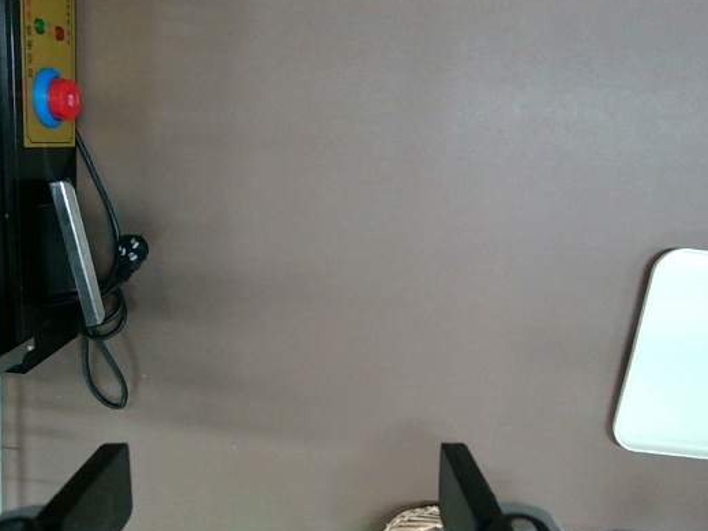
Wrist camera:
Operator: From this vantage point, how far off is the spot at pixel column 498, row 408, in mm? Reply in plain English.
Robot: The depth of the spot at pixel column 498, row 408 is 656 mm.
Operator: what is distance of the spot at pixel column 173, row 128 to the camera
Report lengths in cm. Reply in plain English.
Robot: Looking through the camera, the spot at pixel column 173, row 128 is about 58.3 cm away.
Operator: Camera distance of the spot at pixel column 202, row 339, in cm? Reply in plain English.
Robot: The range from the camera to the spot at pixel column 202, row 339 is 63.8 cm.
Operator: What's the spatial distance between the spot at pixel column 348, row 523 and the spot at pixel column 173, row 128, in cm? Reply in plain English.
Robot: The real-world distance between the spot at pixel column 348, row 523 and the spot at pixel column 173, row 128 is approximately 53.7 cm.
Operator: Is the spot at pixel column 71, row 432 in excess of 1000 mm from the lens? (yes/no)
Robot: no
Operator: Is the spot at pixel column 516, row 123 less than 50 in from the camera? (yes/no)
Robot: yes
